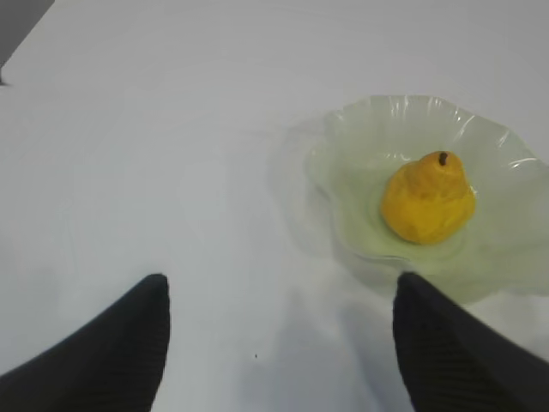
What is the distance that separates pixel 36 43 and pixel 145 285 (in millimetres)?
473

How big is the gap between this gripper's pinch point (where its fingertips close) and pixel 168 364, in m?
0.193

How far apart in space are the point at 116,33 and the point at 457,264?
0.450 metres

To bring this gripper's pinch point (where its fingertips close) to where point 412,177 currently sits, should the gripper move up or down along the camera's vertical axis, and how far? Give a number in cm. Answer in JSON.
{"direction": "up", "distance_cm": 4.4}

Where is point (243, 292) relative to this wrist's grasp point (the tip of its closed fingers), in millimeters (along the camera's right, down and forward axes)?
(-26, 44, 199)

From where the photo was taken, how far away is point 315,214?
376mm

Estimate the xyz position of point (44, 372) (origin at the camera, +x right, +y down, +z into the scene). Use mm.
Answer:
(-39, 31, 72)

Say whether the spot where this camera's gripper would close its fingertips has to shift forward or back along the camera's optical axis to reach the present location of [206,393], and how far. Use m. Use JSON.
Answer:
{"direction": "forward", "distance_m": 0.152}

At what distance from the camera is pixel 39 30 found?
490 mm

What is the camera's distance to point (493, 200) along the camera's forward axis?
397mm

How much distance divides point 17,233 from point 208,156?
16.7cm

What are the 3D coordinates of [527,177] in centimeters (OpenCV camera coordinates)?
(22.6, -1.4, 38.2)

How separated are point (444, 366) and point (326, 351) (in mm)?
224

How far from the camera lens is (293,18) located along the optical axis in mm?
590

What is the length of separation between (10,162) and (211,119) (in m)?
0.183

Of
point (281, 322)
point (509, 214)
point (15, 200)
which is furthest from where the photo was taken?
point (509, 214)

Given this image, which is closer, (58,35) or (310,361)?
(310,361)

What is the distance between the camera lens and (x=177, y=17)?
0.550 m

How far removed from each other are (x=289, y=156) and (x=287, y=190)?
0.142 feet

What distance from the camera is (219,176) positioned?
15.30 inches

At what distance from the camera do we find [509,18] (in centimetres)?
68.4

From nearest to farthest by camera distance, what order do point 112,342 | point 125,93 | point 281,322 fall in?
point 112,342, point 281,322, point 125,93

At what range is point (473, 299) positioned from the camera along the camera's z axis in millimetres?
341

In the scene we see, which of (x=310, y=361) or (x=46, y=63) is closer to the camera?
(x=310, y=361)

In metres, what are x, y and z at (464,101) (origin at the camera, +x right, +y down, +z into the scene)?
(0.232, -0.111, 0.521)

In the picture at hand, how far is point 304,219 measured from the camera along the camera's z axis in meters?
0.371

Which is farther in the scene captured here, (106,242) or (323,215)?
(323,215)
